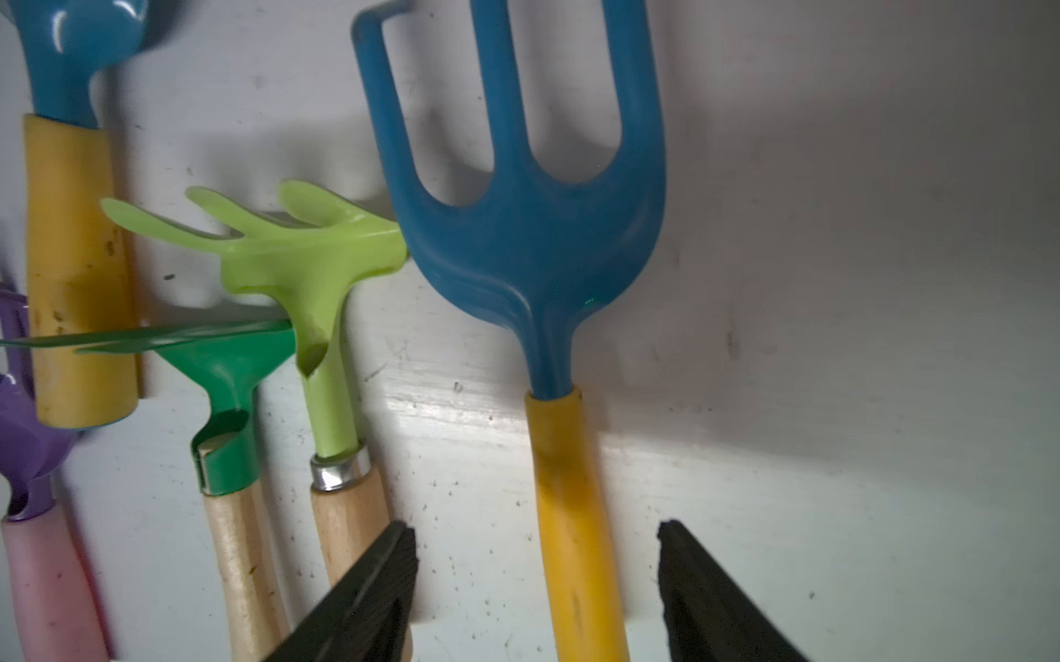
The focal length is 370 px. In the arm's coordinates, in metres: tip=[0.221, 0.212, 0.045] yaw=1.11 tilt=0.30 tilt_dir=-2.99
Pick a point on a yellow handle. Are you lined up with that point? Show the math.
Yellow handle: at (572, 517)
Where the gripper would land: (541, 493)
Gap right in the image: about 0.010 m
Gap up in the image: about -0.006 m
Image right, in the arm's axes = (cos(yaw), sin(yaw)) = (cos(1.11), sin(1.11)) = (0.445, 0.896)
Image up, in the arm's axes = (-sin(yaw), cos(yaw)) = (-0.896, 0.445)
Move = gap right * image right + gap up * image up = 0.010 * (0.445, 0.896) + (-0.006) * (-0.896, 0.445) = (0.010, 0.006) m
New position = tip + move = (0.221, 0.212) + (0.010, 0.006) = (0.231, 0.218) m
Distance to move = sqrt(0.010^2 + 0.006^2) = 0.012 m
Lined up (within 0.02 m)? 0.012 < 0.02, so yes
